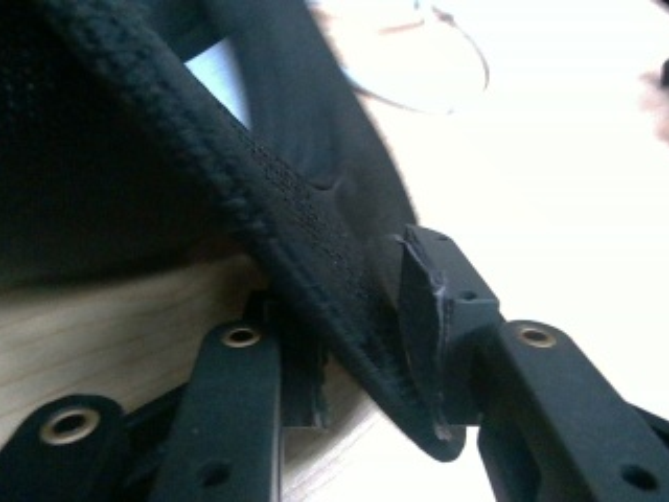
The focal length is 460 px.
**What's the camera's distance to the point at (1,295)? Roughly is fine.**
13 cm.

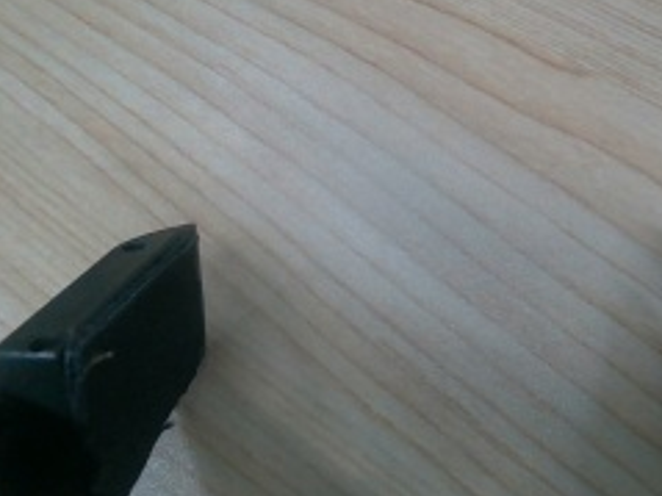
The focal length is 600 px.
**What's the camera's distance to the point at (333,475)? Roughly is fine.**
10 cm.

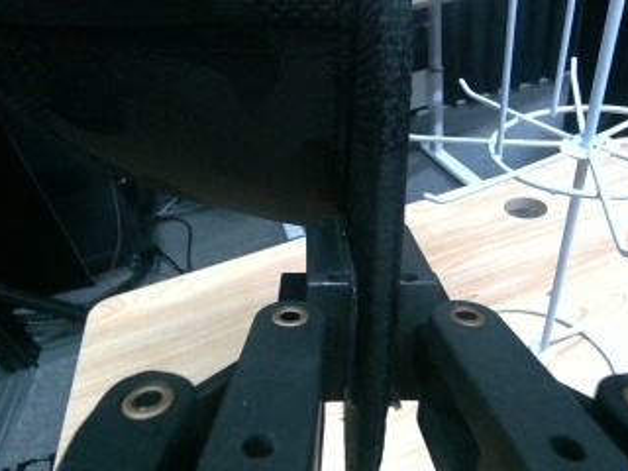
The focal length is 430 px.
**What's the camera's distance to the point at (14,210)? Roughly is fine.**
113 cm.

